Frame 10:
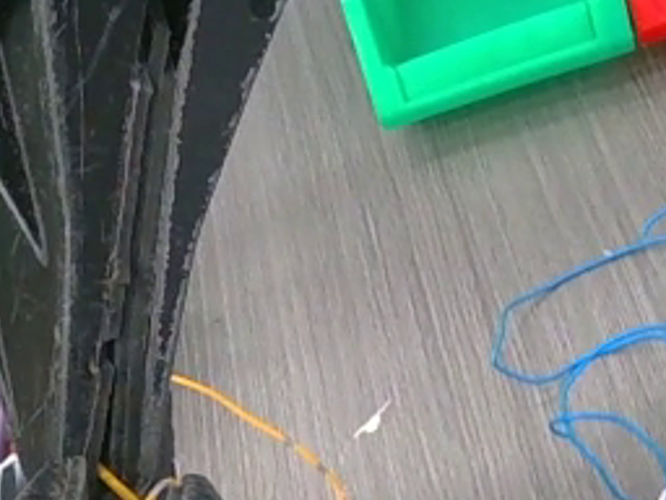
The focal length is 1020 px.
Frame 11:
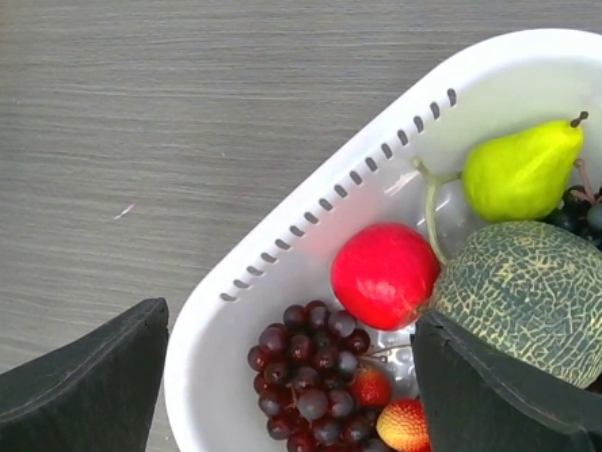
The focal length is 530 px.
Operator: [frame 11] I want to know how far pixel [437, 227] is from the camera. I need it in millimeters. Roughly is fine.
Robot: Somewhere near 416 mm.
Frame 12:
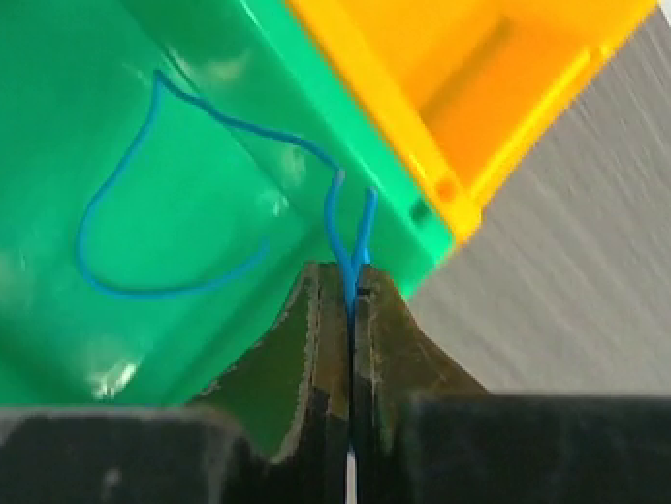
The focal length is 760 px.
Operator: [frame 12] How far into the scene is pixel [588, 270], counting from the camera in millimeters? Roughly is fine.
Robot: The depth is 381 mm.
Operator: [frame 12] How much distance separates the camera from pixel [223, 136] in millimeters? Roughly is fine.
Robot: Approximately 253 mm.
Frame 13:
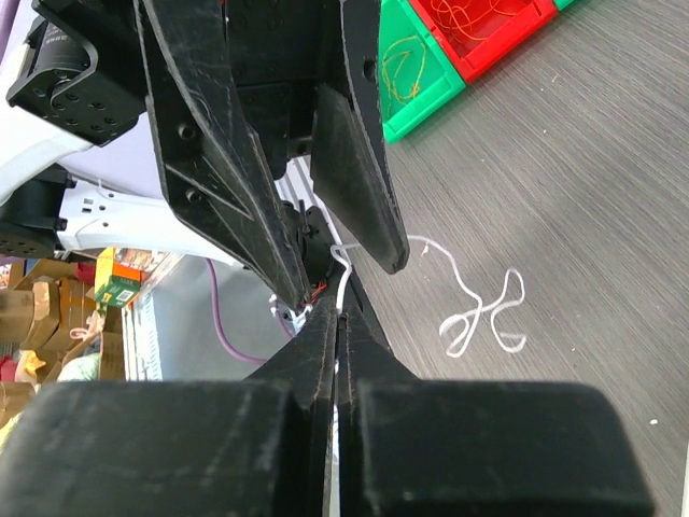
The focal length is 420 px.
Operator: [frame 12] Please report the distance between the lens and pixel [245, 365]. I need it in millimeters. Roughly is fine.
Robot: The depth is 96 mm.
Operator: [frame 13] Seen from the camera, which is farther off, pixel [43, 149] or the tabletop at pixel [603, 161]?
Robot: I think the tabletop at pixel [603, 161].
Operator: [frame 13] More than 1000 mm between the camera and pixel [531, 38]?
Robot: No.
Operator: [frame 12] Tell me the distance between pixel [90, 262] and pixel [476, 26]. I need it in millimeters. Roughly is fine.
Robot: Somewhere around 172 mm.
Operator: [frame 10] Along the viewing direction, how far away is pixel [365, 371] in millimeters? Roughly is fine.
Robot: Its depth is about 483 mm.
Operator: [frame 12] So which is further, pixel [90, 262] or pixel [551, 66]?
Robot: Looks like pixel [551, 66].
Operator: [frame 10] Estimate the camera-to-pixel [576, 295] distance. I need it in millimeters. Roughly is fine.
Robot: 470 mm.
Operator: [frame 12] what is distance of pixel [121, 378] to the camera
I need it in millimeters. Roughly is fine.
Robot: Its depth is about 259 mm.
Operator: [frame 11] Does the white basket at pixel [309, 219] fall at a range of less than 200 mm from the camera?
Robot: No.
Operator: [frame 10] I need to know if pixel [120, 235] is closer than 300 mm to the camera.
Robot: Yes.
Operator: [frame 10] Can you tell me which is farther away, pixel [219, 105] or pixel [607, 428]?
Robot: Pixel [607, 428] is the farther one.
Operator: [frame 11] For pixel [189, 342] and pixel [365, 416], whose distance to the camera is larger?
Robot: The farther one is pixel [365, 416].
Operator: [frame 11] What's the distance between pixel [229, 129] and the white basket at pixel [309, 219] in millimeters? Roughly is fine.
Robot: I get 206 mm.
